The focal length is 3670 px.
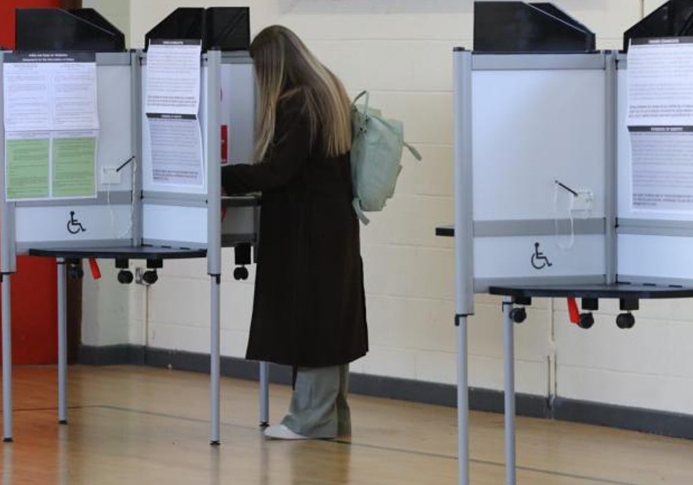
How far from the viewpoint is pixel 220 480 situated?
38.0 ft

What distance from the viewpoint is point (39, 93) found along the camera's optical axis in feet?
42.3

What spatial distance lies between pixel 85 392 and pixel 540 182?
5.21 metres

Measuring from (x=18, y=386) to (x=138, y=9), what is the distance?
232cm

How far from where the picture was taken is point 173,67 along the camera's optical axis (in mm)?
12867

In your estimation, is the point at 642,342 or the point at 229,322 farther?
the point at 229,322

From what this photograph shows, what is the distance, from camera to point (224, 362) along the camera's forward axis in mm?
16777

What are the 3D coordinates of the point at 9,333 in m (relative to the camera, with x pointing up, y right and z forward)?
(-0.32, -1.19, 12.96)

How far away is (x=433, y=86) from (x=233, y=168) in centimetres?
229

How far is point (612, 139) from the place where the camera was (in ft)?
35.5

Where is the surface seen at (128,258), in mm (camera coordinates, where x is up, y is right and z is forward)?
(-56, -755, 12716)

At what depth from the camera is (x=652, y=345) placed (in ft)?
44.6

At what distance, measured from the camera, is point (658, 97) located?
10.5m

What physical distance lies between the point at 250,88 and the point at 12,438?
5.18 feet

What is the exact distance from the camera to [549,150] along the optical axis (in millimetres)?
10675

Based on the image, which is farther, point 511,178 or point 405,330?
point 405,330

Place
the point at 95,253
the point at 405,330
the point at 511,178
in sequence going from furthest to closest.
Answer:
the point at 405,330 > the point at 95,253 > the point at 511,178

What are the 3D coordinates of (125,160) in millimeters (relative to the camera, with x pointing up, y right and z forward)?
(297, -806, 13365)

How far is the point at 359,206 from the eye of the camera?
12891mm

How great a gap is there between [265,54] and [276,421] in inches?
79.7

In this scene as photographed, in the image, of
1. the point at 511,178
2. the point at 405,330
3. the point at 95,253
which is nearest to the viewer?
the point at 511,178

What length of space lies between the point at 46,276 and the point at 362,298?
175 inches

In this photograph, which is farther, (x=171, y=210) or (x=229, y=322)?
(x=229, y=322)
